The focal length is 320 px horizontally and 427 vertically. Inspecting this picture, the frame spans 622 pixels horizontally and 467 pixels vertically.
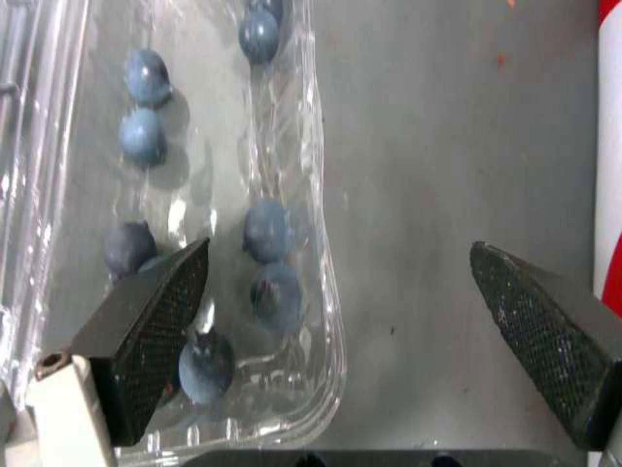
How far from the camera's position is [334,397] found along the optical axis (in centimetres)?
13.0

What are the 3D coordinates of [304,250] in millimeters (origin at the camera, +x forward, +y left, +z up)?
(145, 4, -4)

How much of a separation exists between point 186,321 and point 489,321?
0.422 ft

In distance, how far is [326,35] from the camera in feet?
0.591

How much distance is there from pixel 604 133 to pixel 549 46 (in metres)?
0.058

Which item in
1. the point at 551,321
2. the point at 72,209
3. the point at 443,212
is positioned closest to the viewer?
the point at 551,321

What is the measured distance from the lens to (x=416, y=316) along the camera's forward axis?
0.141m

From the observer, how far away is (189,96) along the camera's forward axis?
162mm

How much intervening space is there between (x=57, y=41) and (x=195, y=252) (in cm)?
9.8

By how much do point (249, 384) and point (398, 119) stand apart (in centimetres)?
12.4

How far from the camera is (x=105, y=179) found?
13.8cm

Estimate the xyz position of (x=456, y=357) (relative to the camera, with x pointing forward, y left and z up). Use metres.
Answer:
(0.138, -0.063, -0.039)

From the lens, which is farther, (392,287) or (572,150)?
(572,150)

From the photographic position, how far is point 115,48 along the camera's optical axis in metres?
0.152

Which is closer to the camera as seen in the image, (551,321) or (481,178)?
(551,321)

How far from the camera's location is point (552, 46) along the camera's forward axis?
192mm

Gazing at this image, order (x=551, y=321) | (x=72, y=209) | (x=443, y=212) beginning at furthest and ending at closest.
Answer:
(x=443, y=212) > (x=72, y=209) > (x=551, y=321)

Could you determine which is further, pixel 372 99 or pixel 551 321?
pixel 372 99

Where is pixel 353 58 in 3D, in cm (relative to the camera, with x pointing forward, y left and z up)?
(17.7, -2.3, 7.7)

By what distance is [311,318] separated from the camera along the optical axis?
13.7 cm

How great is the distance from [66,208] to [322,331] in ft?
0.363

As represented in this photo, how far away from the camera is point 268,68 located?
17.0cm

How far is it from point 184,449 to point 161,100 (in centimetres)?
11.9
